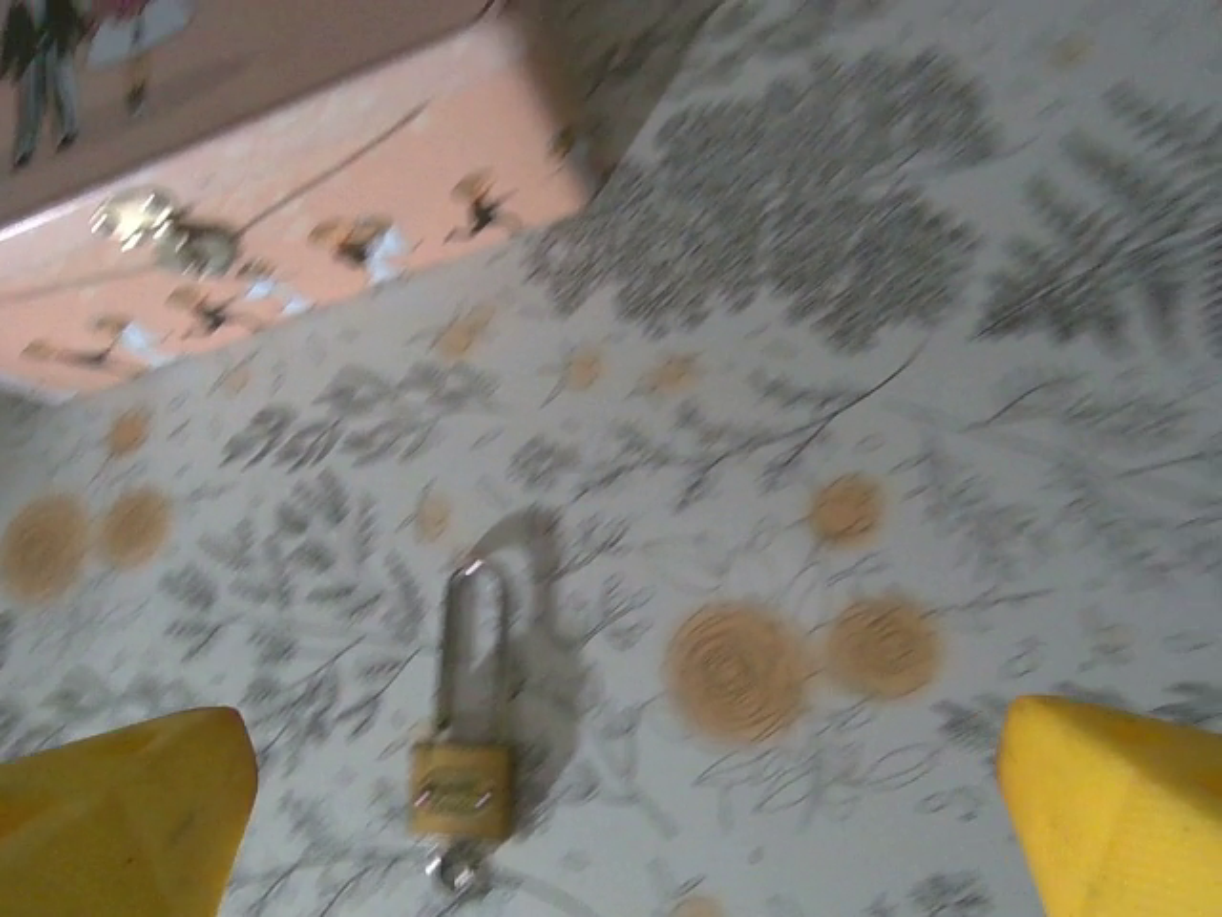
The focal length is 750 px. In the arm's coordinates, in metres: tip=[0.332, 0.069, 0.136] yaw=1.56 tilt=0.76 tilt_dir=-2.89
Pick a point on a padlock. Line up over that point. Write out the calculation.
Padlock: pixel (461, 797)
Spot straight below the gripper: (728, 707)
Offset right in the picture ≈ -0.076 m
Offset up in the picture ≈ -0.023 m
Picture right, in the arm's axes = (cos(yaw), sin(yaw)) = (cos(1.56), sin(1.56)) = (0.011, 1.000)
Picture up, in the arm's axes = (-sin(yaw), cos(yaw)) = (-1.000, 0.011)
Move = offset right × picture right + offset up × picture up = -0.076 × (0.011, 1.000) + (-0.023) × (-1.000, 0.011) = (0.022, -0.076) m
Goal = tip + move = (0.332, 0.069) + (0.022, -0.076) = (0.354, -0.007) m
Length of the move = √(0.022² + (-0.076)²) = 0.079 m
Lined up before moving (within 0.02 m)? 0.079 ≥ 0.02, so no
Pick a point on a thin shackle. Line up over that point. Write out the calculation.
Thin shackle: pixel (451, 625)
Spot straight below the gripper: (728, 707)
Offset right in the picture ≈ -0.085 m
Offset up in the picture ≈ 0.026 m
Picture right, in the arm's axes = (cos(yaw), sin(yaw)) = (cos(1.56), sin(1.56)) = (0.011, 1.000)
Picture up, in the arm's axes = (-sin(yaw), cos(yaw)) = (-1.000, 0.011)
Move = offset right × picture right + offset up × picture up = -0.085 × (0.011, 1.000) + 0.026 × (-1.000, 0.011) = (-0.027, -0.085) m
Goal = tip + move = (0.332, 0.069) + (-0.027, -0.085) = (0.305, -0.016) m
Length of the move = √((-0.027)² + (-0.085)²) = 0.089 m
Lined up before moving (within 0.02 m)? 0.089 ≥ 0.02, so no
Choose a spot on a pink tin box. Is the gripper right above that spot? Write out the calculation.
Pink tin box: pixel (231, 163)
Spot straight below the gripper: (728, 707)
Offset right in the picture ≈ -0.116 m
Offset up in the picture ≈ 0.143 m
Picture right, in the arm's axes = (cos(yaw), sin(yaw)) = (cos(1.56), sin(1.56)) = (0.011, 1.000)
Picture up, in the arm's axes = (-sin(yaw), cos(yaw)) = (-1.000, 0.011)
Move = offset right × picture right + offset up × picture up = -0.116 × (0.011, 1.000) + 0.143 × (-1.000, 0.011) = (-0.144, -0.114) m
Goal = tip + move = (0.332, 0.069) + (-0.144, -0.114) = (0.188, -0.045) m
Length of the move = √((-0.144)² + (-0.114)²) = 0.184 m
Lined up (within 0.02 m)? 0.184 ≥ 0.02, so no
